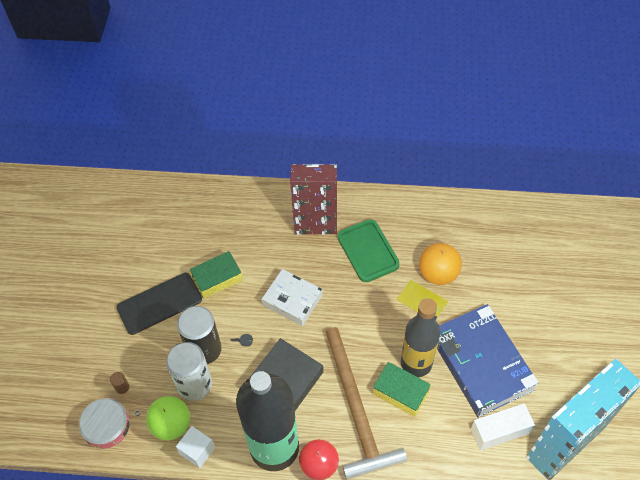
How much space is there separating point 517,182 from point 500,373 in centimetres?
142.2

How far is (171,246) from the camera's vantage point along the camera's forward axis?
1.70 metres

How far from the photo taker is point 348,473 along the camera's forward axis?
4.679ft

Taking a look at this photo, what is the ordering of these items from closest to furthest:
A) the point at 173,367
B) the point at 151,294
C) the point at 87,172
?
the point at 173,367 < the point at 151,294 < the point at 87,172

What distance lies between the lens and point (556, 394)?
1518 mm

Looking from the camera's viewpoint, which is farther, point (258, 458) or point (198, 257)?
point (198, 257)

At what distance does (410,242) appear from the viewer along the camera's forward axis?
1693 millimetres

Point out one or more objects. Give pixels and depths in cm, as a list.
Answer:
- cylinder (119, 382): 150.0 cm
- book (484, 361): 151.8 cm

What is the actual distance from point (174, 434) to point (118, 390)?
0.15 metres

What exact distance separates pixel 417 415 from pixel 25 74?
7.409 feet

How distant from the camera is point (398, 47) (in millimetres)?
3148

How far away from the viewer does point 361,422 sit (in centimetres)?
147.2

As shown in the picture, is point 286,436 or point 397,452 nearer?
point 286,436

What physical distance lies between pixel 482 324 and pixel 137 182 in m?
0.78

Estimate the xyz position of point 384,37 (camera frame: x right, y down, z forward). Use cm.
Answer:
(24.6, -77.3, 317.7)

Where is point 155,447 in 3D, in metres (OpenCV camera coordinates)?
(-0.293, 0.369, 1.481)

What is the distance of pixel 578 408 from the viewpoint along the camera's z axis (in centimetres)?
127.8

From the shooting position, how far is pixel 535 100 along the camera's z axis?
300.0 centimetres
